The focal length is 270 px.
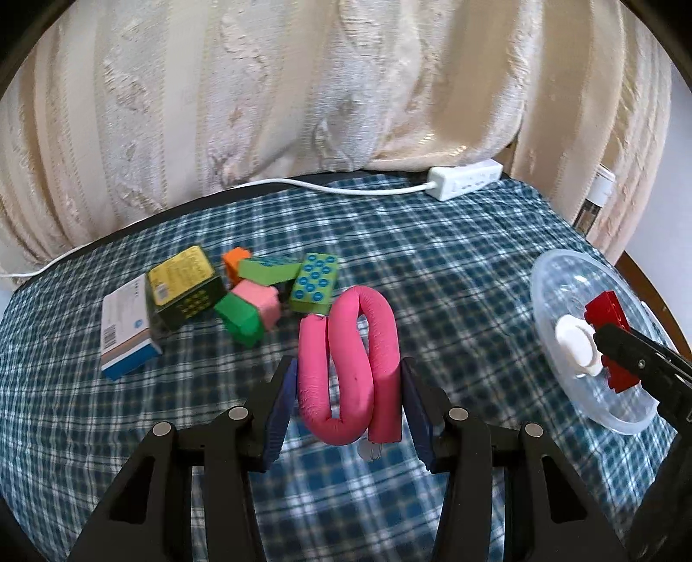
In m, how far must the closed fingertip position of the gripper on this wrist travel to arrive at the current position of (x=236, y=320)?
0.094

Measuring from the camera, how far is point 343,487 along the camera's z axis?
0.131 metres

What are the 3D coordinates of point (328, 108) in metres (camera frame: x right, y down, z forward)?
(-0.022, -0.226, 0.269)

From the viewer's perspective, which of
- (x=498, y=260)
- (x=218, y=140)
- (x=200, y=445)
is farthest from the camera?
(x=218, y=140)

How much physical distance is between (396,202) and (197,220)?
0.281 m

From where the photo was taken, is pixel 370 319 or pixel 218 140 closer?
pixel 370 319

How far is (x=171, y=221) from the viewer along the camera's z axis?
1.073ft

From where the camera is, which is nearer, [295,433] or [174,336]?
[295,433]

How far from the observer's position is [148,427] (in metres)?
0.142

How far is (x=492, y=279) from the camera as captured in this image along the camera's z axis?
0.250 meters

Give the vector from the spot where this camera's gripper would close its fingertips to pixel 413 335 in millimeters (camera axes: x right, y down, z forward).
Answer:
(54, -1, 77)

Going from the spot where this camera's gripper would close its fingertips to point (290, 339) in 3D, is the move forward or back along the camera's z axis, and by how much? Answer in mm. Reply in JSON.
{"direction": "forward", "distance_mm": 74}

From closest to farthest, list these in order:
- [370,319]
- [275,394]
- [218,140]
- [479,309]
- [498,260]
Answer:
1. [275,394]
2. [370,319]
3. [479,309]
4. [498,260]
5. [218,140]

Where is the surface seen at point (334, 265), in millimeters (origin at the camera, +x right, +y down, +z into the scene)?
(-11, -25, 240)

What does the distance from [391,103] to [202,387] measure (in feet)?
1.256

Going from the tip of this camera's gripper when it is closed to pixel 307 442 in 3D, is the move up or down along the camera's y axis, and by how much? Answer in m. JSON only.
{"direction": "down", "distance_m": 0.061}

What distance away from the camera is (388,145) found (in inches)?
14.51

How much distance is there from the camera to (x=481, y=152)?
0.306 metres

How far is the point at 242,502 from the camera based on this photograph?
4.2 cm

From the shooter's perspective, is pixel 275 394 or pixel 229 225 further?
pixel 229 225

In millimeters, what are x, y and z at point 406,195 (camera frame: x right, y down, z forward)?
(87, -142, 363)

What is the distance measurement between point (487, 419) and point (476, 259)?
17.7 cm

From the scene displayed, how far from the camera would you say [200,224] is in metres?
0.317

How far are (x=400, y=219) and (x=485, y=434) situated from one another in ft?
0.950

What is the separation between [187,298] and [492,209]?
41.0 cm

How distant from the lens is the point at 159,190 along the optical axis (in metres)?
0.322

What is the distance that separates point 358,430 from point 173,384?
6.33 inches
